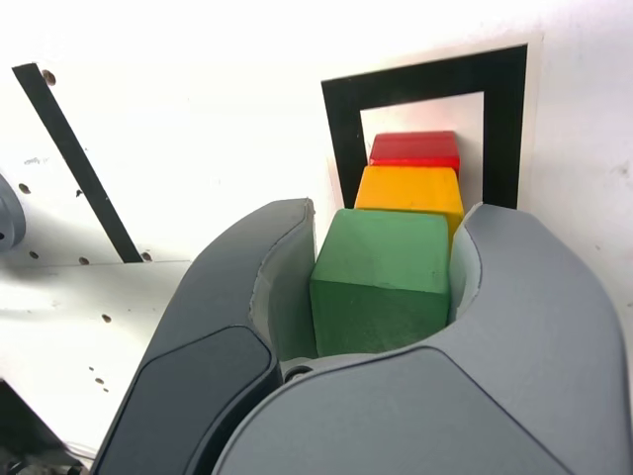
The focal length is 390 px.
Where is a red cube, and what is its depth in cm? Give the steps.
Pixel: (415, 149)
Endpoints: (372, 144), (458, 152)
Span in the image = sqrt((458 - 372)**2 + (152 - 144)**2) = 86 px
True span ~ 4.2 cm
Distance from the camera = focal length * true span / span in the image = 390 * 4.2 / 86 = 19.0 cm
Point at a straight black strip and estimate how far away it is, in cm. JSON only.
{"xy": [74, 158], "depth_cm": 26.4}
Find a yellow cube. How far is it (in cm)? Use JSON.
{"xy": [409, 191], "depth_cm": 15.4}
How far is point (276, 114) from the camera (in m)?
0.216
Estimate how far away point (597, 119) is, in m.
0.182
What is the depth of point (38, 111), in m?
0.249
